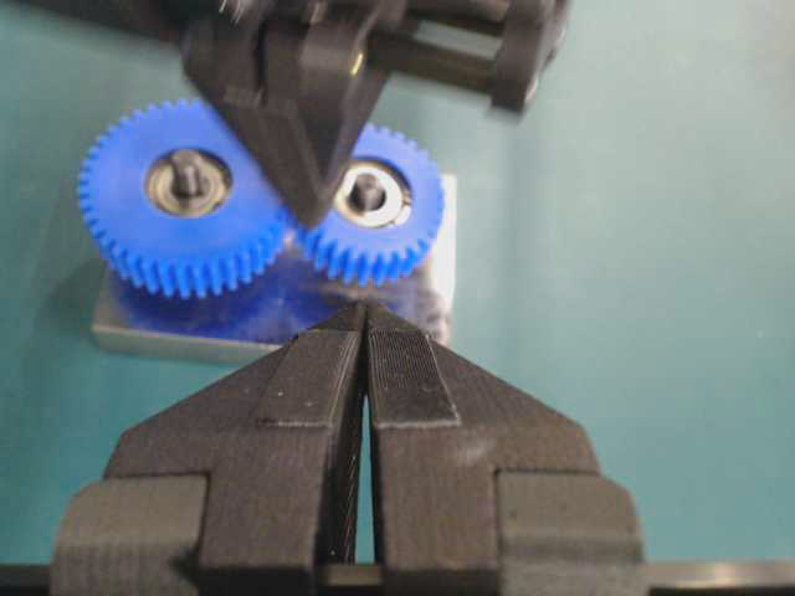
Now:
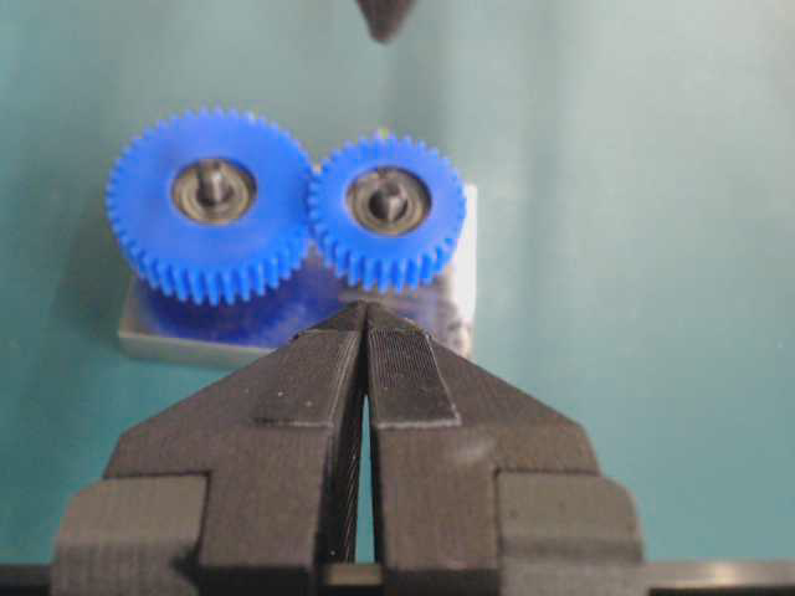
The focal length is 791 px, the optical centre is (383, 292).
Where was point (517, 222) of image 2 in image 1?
[496, 213]
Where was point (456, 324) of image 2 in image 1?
[435, 315]
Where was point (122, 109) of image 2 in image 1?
[95, 98]
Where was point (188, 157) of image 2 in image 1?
[162, 148]
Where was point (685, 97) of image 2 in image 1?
[663, 87]
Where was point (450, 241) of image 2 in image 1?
[431, 233]
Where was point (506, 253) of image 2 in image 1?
[485, 245]
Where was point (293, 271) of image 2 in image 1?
[266, 264]
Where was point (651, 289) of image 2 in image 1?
[630, 280]
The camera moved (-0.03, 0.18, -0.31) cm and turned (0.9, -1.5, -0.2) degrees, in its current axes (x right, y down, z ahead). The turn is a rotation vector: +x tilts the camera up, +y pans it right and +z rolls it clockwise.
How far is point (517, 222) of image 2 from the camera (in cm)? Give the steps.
Match in image 1: (496, 213)
Lens distortion: small
With the camera's turn undone = (496, 213) rotated by (-0.9, 1.5, 0.2) degrees = (517, 226)
Disparity in y = 226 - 222 = 4 px, too small to triangulate
Estimated depth ≈ 39.0 cm
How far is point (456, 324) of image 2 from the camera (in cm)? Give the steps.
Match in image 1: (435, 315)
Lens distortion: small
With the camera's turn undone = (435, 315) rotated by (-0.9, 1.5, 0.2) degrees = (456, 328)
Disparity in y = 328 - 324 = 4 px, too small to triangulate
Estimated depth ≈ 33.9 cm
